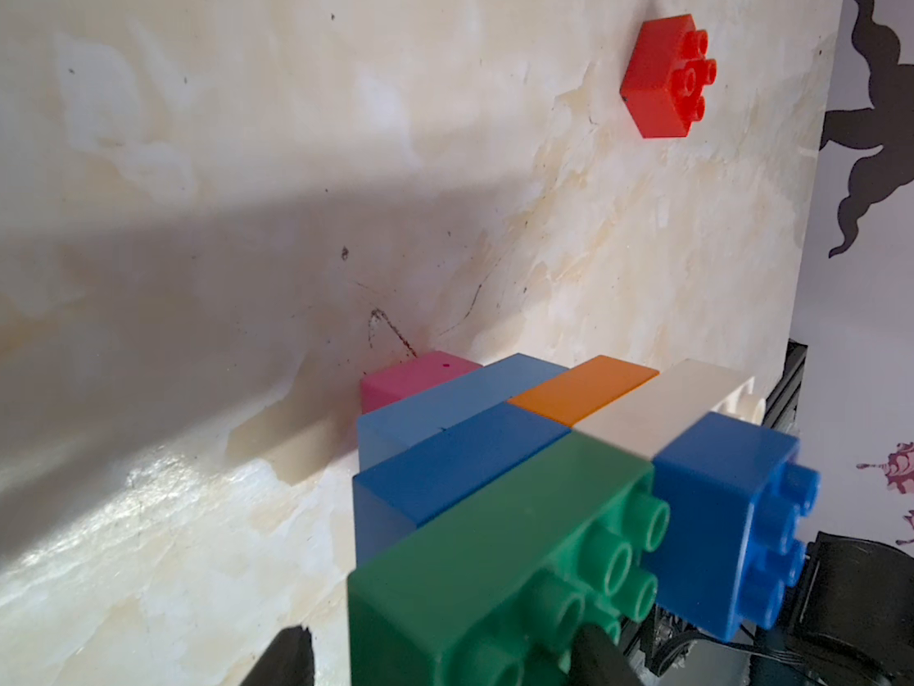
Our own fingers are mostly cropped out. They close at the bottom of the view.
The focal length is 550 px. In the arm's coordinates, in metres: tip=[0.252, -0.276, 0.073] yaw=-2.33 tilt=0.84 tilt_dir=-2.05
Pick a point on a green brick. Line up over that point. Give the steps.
Green brick: pixel (472, 600)
Where the gripper would land: (432, 661)
Error right in the picture ~ -0.004 m
Error up in the picture ~ 0.021 m
Picture right, in the arm's axes = (cos(yaw), sin(yaw)) = (cos(-2.33), sin(-2.33)) = (-0.688, -0.725)
Picture up, in the arm's axes = (-sin(yaw), cos(yaw)) = (0.725, -0.688)
Move = error right * picture right + error up * picture up = -0.004 * (-0.688, -0.725) + 0.021 * (0.725, -0.688) = (0.018, -0.012) m
New position = tip + move = (0.252, -0.276) + (0.018, -0.012) = (0.270, -0.288) m
Distance to move = sqrt(0.018**2 + (-0.012)**2) = 0.022 m
Lined up to begin with (within 0.02 m)? 0.022 >= 0.02, so no
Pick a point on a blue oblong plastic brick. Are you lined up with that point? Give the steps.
Blue oblong plastic brick: pixel (440, 470)
Where the gripper would land: (432, 661)
Error right in the picture ~ 0.017 m
Error up in the picture ~ 0.023 m
Picture right, in the arm's axes = (cos(yaw), sin(yaw)) = (cos(-2.33), sin(-2.33)) = (-0.688, -0.725)
Picture up, in the arm's axes = (-sin(yaw), cos(yaw)) = (0.725, -0.688)
Move = error right * picture right + error up * picture up = 0.017 * (-0.688, -0.725) + 0.023 * (0.725, -0.688) = (0.005, -0.028) m
New position = tip + move = (0.252, -0.276) + (0.005, -0.028) = (0.257, -0.304) m
Distance to move = sqrt(0.005**2 + (-0.028)**2) = 0.028 m
Lined up (within 0.02 m)? 0.028 >= 0.02, so no
